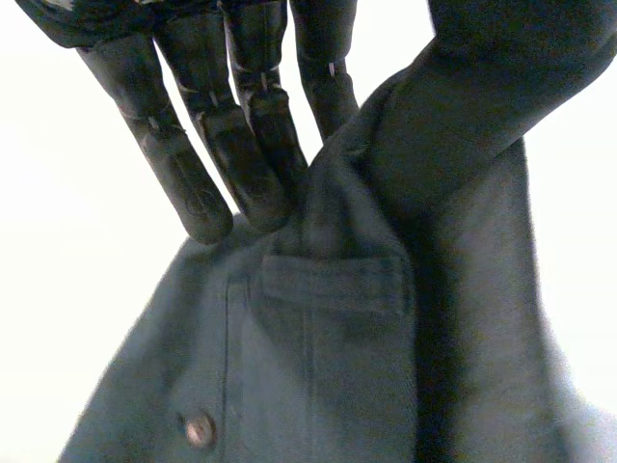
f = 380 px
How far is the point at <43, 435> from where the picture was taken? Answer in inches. 16.5 in
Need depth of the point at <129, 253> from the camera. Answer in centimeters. 44.8 cm
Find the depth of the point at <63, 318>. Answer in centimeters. 42.4 cm
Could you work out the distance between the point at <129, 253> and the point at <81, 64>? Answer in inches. 8.8 in
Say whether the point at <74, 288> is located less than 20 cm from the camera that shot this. nope
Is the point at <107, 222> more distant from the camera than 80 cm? nope
